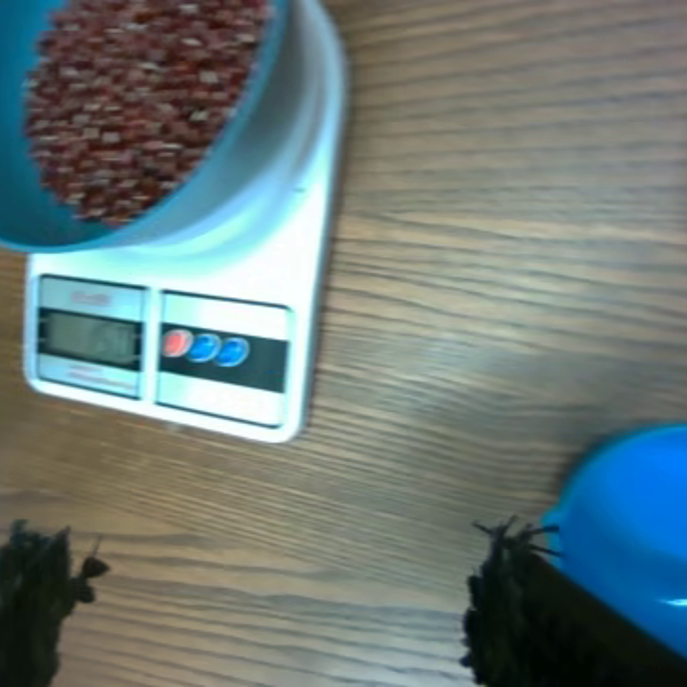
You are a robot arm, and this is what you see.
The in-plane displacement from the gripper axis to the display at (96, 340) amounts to 93 millimeters to the left and 57 millimeters down.
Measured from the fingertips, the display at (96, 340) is 236 millimeters away.
